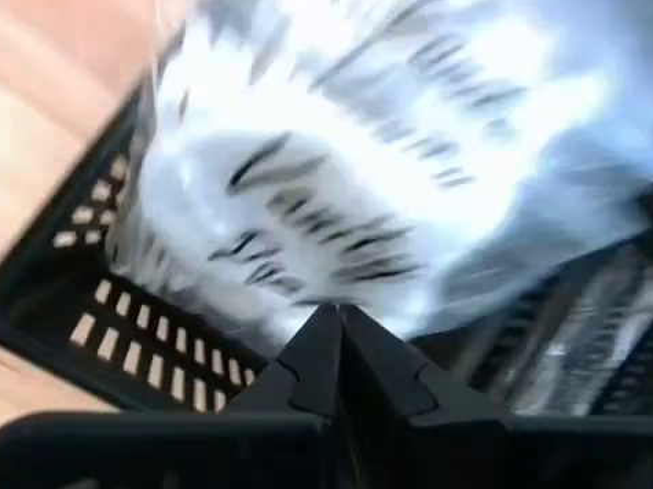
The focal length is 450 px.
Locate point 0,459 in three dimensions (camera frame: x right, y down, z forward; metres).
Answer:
(-0.027, 0.018, 0.034)

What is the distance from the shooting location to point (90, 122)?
0.430 ft

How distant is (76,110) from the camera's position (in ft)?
0.424

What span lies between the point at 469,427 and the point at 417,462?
1.6cm

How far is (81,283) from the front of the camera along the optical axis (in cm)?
11.5

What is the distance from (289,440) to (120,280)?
10.5cm

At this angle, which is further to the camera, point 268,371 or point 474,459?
point 268,371

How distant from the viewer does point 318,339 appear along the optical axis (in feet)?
0.275

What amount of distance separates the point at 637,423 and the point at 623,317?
0.621ft

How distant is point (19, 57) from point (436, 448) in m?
0.145

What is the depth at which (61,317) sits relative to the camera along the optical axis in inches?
4.20

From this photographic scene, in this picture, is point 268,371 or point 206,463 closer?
point 206,463

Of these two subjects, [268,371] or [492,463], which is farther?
[268,371]

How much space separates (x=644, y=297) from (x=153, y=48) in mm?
217

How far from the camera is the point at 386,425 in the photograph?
0.066 m

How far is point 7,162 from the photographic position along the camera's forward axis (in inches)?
4.89

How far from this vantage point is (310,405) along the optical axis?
6.0cm

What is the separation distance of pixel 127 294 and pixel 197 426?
0.100m

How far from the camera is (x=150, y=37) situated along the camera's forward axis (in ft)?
0.440

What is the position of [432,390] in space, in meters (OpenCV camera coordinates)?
(0.015, 0.021, 0.066)

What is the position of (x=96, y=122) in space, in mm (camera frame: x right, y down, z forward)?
(-70, -37, 132)
